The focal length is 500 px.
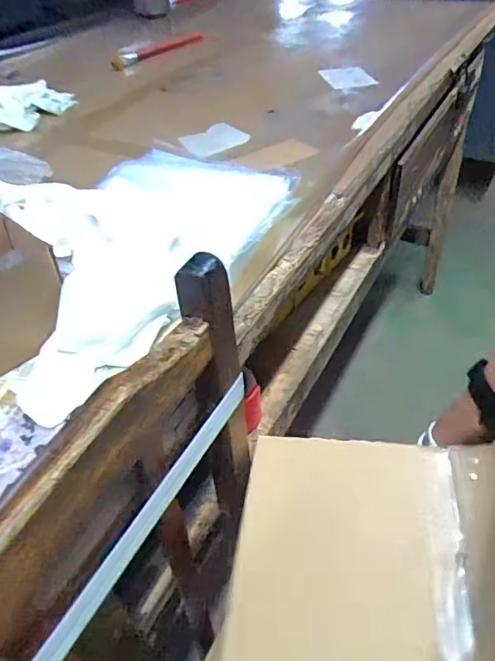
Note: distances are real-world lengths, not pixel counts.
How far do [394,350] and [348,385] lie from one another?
243 mm

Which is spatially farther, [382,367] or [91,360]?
[382,367]

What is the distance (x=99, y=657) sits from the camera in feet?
1.515

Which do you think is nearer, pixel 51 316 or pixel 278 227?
pixel 51 316

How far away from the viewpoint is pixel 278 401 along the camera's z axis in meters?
0.673

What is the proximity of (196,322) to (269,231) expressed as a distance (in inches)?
10.52

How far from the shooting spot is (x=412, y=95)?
3.015 feet

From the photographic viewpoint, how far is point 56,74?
1.130m

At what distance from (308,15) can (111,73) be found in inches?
27.13

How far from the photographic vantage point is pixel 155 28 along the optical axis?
1.516 meters

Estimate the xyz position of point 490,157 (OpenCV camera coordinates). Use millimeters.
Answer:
(1202, -853, 2524)

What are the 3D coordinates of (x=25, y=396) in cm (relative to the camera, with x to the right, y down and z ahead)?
(-18.5, 5.5, 41.2)

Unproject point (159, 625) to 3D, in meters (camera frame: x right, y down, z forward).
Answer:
(-0.090, 0.304, 0.500)

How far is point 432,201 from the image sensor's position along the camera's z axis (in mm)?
1850

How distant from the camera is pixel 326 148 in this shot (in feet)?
2.483

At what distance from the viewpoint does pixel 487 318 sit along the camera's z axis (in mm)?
2115

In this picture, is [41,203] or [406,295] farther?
[406,295]

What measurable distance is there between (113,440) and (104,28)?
1.443m

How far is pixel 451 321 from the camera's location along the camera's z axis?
2.011 m

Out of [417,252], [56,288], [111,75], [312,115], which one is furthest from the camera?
[417,252]

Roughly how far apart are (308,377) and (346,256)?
28.3cm

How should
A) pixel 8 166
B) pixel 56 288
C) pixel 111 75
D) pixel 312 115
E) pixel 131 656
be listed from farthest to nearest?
pixel 111 75 → pixel 312 115 → pixel 8 166 → pixel 131 656 → pixel 56 288

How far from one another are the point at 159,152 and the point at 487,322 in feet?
5.909
